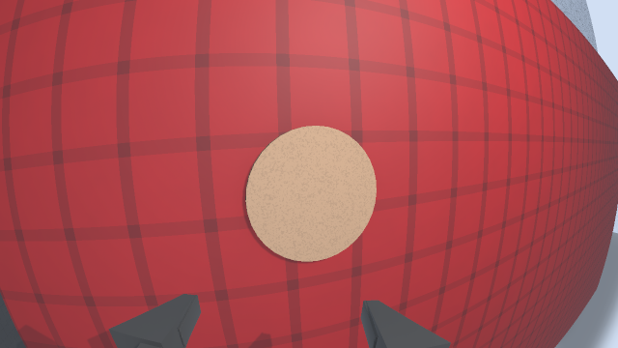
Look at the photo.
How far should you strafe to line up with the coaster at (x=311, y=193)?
The lateral shift required before the jaws line up with the coaster is 20 mm right.

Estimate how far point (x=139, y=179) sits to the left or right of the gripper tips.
The horizontal offset in the image from the tool tip to point (x=139, y=179) is 99 mm left.

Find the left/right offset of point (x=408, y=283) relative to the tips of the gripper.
To line the gripper up with point (x=408, y=283), it needs to move 121 mm right.

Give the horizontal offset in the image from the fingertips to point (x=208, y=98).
The lateral shift required before the jaws line up with point (x=208, y=98) is 51 mm left.

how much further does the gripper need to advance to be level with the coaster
The remaining forward travel before the fingers are even with the coaster is 78 mm.

